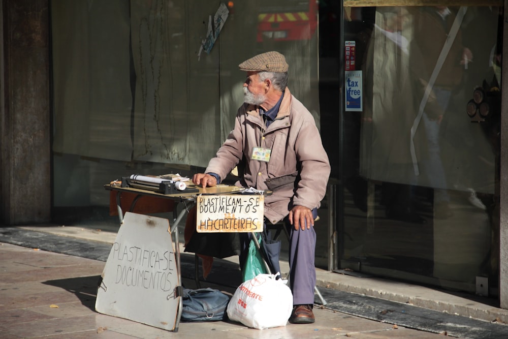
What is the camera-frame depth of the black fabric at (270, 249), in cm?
1100.0
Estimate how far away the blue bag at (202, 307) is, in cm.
1090.6
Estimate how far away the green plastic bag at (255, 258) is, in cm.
1112.5
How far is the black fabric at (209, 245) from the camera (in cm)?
1165.6
